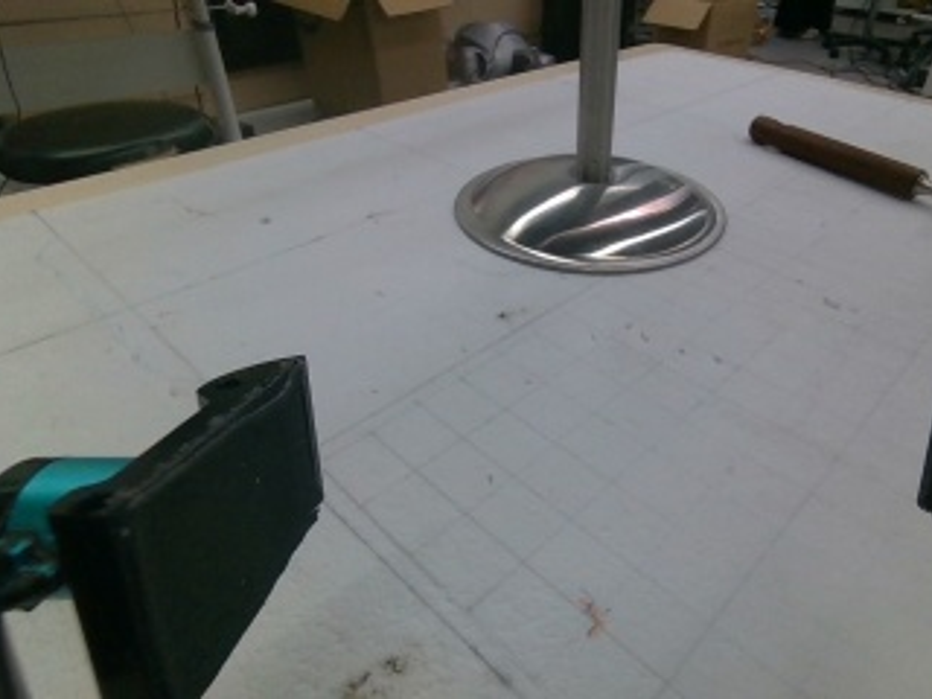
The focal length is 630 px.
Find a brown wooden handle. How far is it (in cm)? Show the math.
Location: (848, 161)
Edges: (749, 127), (917, 186)
Apparent size = √((917 - 749)² + (186 - 127)²) = 178 px
Physical size ≈ 12.6 cm
Distance from the camera = focal length × physical size / apparent size = 630 × 12.6 / 178 = 44.6 cm
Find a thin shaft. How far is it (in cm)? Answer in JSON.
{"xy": [592, 112], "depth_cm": 33.0}
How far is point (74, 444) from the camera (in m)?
0.199
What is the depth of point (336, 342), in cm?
24.8
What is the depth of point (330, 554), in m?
0.170
